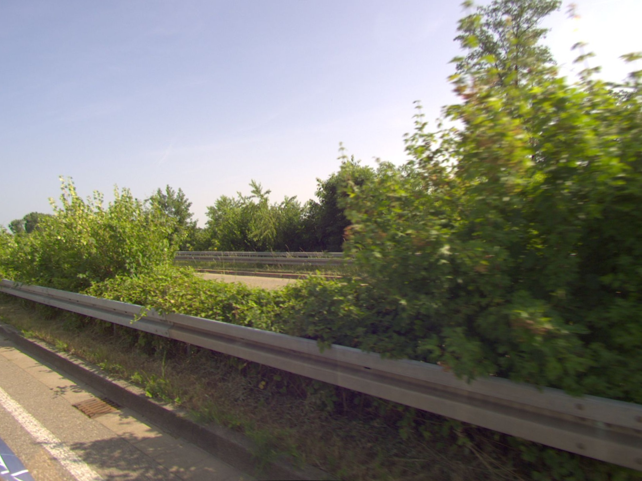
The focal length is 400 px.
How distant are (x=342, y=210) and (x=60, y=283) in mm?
13667

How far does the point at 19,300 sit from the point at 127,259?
172 inches

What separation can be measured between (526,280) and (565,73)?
11.7 metres

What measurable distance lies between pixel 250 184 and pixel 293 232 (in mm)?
3931

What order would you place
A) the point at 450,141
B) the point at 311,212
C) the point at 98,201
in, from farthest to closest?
the point at 311,212
the point at 98,201
the point at 450,141

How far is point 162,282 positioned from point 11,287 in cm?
393

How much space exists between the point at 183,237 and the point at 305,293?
707cm

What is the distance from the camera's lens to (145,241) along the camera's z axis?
20.7 feet

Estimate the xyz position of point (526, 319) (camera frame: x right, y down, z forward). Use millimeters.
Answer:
(1030, 386, 2058)

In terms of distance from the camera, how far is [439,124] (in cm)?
329

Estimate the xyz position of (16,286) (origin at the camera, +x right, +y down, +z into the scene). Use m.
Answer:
(-6.14, 0.90, 7.83)

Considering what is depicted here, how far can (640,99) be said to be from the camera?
78.7 inches

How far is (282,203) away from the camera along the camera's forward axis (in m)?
26.4

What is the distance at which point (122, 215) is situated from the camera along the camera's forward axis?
6.65 m

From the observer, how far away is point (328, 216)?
1976 cm

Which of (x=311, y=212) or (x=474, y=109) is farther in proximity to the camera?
(x=311, y=212)

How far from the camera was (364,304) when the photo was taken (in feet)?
35.1

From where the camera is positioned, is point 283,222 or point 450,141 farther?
point 283,222

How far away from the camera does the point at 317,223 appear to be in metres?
21.7

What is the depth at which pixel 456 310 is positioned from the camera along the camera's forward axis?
9.52 metres

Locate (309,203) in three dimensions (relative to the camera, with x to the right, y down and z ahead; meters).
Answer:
(-0.63, -2.06, 22.66)

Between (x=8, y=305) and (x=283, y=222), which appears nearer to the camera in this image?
(x=8, y=305)

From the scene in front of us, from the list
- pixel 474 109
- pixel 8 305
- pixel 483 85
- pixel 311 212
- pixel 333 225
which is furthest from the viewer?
pixel 311 212
